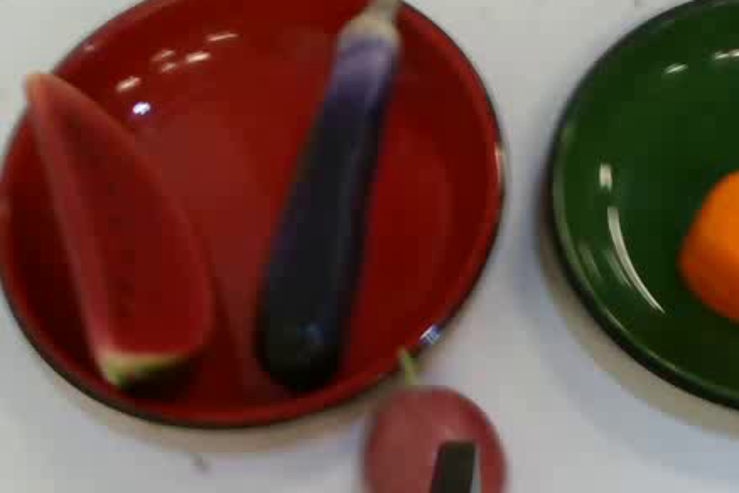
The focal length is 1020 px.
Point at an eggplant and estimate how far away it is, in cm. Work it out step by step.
Pixel: (316, 257)
Edges: (295, 179), (368, 194)
Size in pixels = √((368 − 295)² + (194 − 179)²) = 75 px
Real size ≈ 3.5 cm
Distance from the camera = focal length × real size ÷ size in pixels = 1020 × 3.5 ÷ 75 = 47.6 cm
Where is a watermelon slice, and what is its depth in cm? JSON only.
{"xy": [139, 272], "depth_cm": 44.2}
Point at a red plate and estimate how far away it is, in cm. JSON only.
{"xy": [211, 70], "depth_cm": 54.5}
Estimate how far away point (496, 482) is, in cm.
42.3
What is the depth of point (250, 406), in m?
0.467
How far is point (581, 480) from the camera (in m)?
0.452
